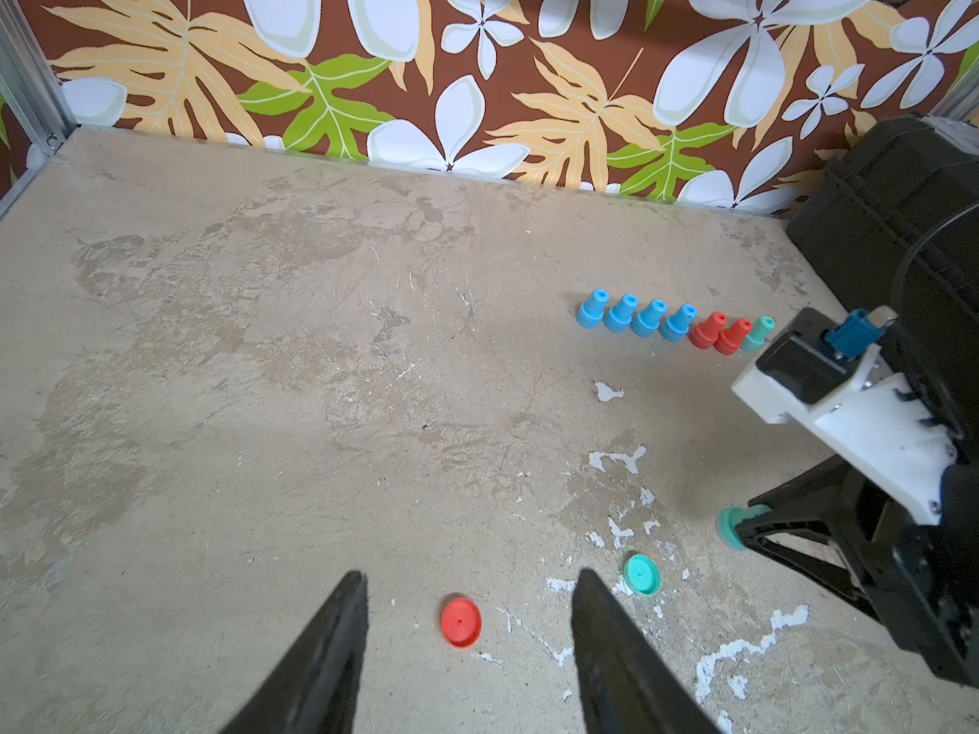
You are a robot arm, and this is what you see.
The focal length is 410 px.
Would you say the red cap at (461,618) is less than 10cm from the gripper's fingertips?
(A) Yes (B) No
(B) No

